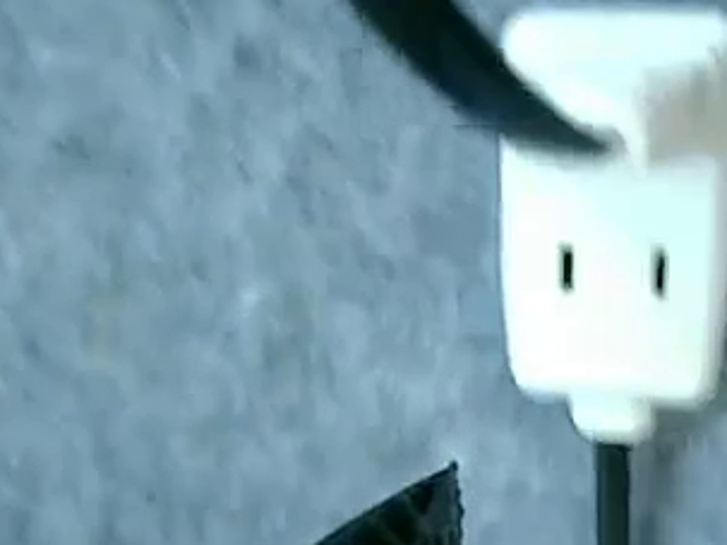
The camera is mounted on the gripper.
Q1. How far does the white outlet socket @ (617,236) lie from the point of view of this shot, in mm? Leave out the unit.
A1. 135

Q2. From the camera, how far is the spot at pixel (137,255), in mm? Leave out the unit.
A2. 173

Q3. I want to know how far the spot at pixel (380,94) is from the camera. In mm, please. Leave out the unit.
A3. 158

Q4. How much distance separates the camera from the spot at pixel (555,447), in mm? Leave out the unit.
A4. 167

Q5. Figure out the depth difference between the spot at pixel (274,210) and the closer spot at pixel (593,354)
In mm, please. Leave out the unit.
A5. 26

